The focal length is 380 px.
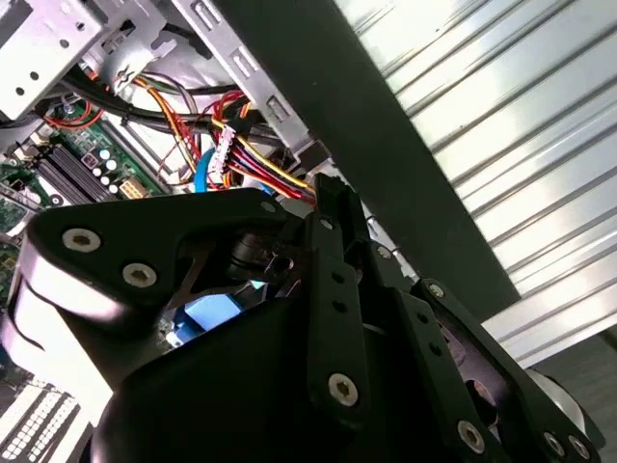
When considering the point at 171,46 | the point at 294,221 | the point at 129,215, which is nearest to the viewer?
the point at 129,215

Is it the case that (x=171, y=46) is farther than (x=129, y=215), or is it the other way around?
(x=171, y=46)

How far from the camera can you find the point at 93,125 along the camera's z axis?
0.309 meters

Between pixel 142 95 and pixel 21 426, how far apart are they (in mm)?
333

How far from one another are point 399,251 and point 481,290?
0.049 m

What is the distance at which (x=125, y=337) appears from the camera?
0.069 metres

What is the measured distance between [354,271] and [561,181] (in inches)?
13.59

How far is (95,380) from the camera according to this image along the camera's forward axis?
65mm

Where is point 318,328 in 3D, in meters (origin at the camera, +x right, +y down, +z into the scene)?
(0.002, 0.019, 0.074)

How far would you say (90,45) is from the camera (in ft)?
0.514

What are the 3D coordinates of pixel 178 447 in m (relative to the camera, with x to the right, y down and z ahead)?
(-0.018, 0.030, 0.052)

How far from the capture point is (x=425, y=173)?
0.548 feet

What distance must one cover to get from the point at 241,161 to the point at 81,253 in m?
0.099

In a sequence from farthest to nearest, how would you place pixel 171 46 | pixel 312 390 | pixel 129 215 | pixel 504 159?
pixel 504 159
pixel 171 46
pixel 129 215
pixel 312 390

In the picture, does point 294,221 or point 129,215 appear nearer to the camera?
point 129,215

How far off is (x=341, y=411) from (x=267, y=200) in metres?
0.070

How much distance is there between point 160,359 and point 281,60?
0.399 feet

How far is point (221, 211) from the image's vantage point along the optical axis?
100 mm

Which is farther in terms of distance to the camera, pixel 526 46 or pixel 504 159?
pixel 504 159

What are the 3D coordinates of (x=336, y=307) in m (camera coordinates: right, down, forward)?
(0.007, 0.017, 0.085)

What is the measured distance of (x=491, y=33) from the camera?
29.9cm

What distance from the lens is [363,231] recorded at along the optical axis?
13.7 centimetres

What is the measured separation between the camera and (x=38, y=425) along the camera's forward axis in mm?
373
